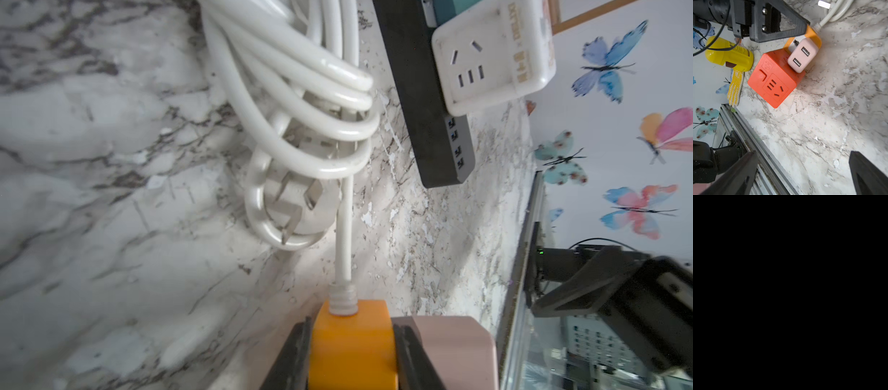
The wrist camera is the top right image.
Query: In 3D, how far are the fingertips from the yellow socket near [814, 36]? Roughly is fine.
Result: 0.16 meters
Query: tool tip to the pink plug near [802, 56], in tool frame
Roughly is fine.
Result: Right by 0.00 meters; up by 0.07 meters; forward by 0.10 meters
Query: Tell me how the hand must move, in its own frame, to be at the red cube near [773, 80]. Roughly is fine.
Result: Left by 0.04 meters; up by 0.04 meters; forward by 0.09 meters
